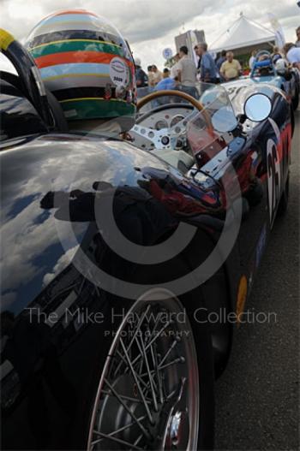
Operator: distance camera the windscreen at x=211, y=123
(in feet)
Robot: 5.8
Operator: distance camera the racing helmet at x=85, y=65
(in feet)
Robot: 5.3
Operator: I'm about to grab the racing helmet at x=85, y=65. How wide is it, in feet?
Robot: 0.7
